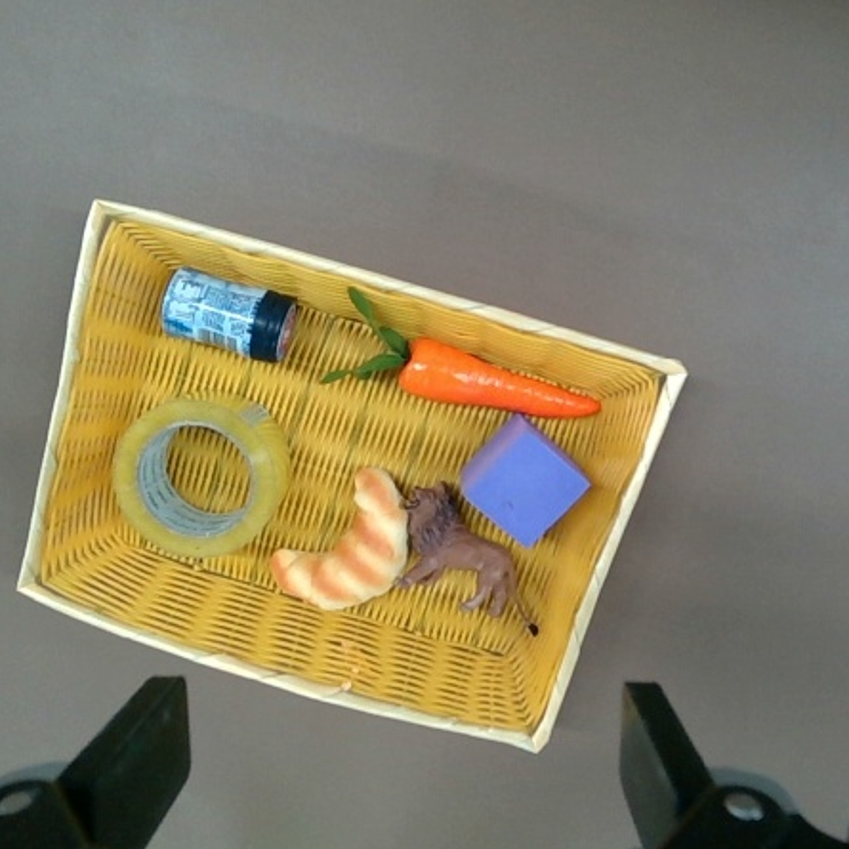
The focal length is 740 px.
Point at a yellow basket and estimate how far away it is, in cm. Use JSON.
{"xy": [411, 657], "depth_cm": 55.8}
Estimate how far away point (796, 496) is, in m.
0.555
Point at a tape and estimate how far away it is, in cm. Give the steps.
Position in the image: (186, 531)
Edge pixels: (113, 477), (289, 477)
Apparent size = 289 − 113 = 176 px
Actual size ≈ 11.8 cm
Depth = focal length × actual size ÷ apparent size = 740 × 11.8 ÷ 176 = 49.6 cm
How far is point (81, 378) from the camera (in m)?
0.495
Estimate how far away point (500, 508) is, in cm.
49.5
